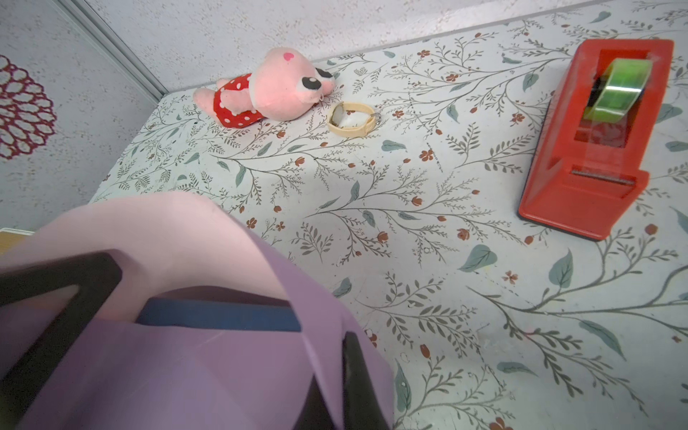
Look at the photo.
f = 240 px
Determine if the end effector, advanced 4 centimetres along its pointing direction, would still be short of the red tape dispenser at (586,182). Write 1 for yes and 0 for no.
1
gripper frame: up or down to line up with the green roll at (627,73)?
up
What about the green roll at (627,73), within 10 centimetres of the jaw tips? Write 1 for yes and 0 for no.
0
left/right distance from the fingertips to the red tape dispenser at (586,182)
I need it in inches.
6.8 right
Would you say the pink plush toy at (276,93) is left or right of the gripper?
left
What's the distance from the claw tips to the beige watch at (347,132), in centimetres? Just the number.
26.9
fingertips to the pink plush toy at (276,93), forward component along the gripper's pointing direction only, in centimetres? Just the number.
30.1
